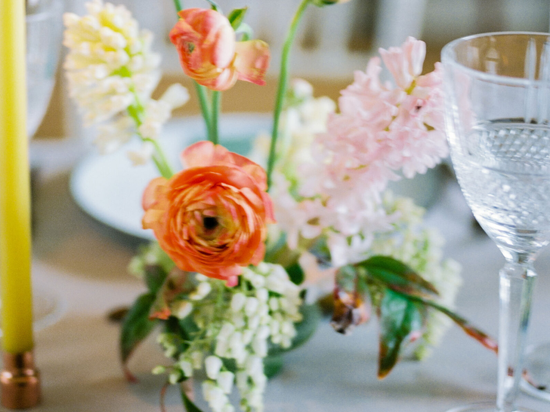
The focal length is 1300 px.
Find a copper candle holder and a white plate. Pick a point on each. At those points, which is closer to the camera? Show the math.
Copper candle holder: at (19, 381), depth ≈ 70.8 cm
White plate: at (129, 181), depth ≈ 101.5 cm
Compare the depths: 70.8 < 101.5
Answer: copper candle holder
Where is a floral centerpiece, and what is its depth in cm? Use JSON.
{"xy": [271, 198], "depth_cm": 66.6}
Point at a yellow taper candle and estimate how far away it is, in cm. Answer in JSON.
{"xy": [11, 118], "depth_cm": 67.3}
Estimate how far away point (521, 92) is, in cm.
61.7
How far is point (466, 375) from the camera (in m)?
0.760
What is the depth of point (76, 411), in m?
0.715
